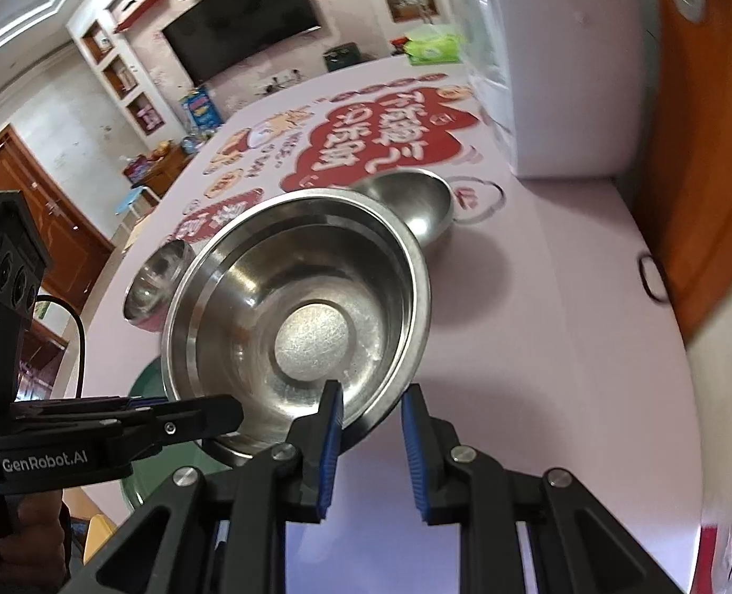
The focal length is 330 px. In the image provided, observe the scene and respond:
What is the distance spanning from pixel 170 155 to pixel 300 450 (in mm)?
2765

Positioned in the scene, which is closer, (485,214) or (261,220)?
(261,220)

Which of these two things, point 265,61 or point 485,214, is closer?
point 485,214

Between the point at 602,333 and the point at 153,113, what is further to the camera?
the point at 153,113

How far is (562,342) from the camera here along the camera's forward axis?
20.3 centimetres

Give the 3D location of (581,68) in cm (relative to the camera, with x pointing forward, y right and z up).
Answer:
(17.0, 17.4, 19.0)

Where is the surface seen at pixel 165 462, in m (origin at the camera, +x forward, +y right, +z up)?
(0.234, -0.192, -0.155)

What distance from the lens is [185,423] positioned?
113mm

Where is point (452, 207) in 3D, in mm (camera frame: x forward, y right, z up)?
(238, 67, 70)

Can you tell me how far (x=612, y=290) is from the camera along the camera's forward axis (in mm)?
208

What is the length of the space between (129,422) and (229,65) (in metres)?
2.553

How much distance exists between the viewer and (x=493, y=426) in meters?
0.190

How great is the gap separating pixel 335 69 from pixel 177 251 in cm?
182.6

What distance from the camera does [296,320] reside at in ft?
0.631

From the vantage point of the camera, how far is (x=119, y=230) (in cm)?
284.3

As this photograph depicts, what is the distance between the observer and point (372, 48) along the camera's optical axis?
1643 mm

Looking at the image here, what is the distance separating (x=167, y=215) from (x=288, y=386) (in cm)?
61.2

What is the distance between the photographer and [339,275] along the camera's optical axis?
190mm

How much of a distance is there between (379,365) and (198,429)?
93 mm

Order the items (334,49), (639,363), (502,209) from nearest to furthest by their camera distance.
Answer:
1. (639,363)
2. (502,209)
3. (334,49)

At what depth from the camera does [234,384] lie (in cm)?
17.4

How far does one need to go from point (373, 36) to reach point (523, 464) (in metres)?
2.260

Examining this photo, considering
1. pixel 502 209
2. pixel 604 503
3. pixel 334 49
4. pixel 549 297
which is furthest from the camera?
pixel 334 49
